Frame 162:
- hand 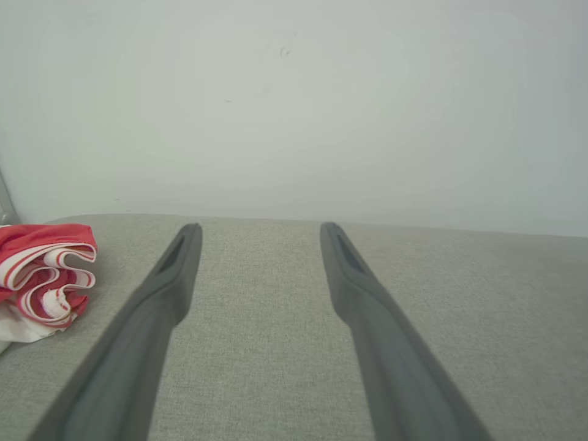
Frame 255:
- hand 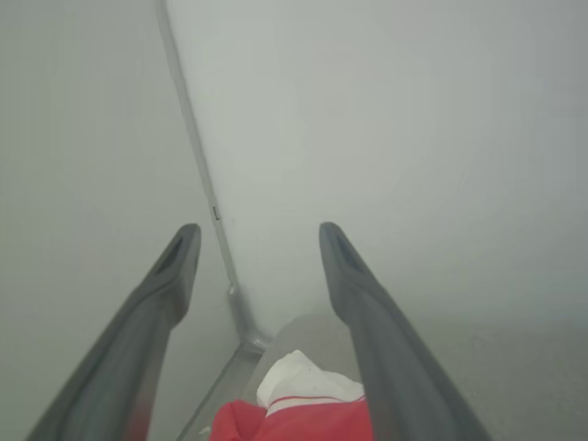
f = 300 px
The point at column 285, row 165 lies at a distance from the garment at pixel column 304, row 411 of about 47.2 centimetres.
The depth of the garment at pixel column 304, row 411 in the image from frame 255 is 26.1 centimetres.
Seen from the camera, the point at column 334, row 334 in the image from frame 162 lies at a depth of 27.5 centimetres.
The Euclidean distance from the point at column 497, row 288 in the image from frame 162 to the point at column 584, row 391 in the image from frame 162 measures 12.6 centimetres.
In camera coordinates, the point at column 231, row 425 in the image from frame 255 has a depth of 26.4 centimetres.
